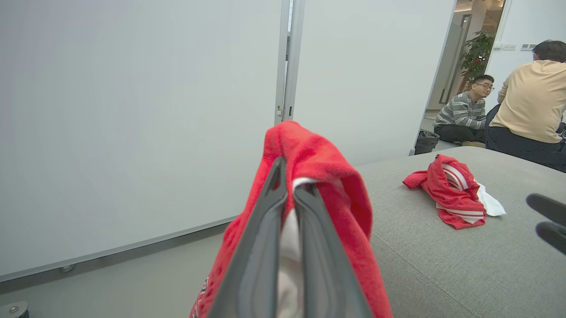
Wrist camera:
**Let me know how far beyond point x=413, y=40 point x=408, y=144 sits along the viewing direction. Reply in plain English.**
Estimated 29.3 cm.

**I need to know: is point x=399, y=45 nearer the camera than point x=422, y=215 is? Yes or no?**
no

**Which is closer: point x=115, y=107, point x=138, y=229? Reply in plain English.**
Should be point x=115, y=107.

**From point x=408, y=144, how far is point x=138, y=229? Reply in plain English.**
Approximately 140.5 cm.

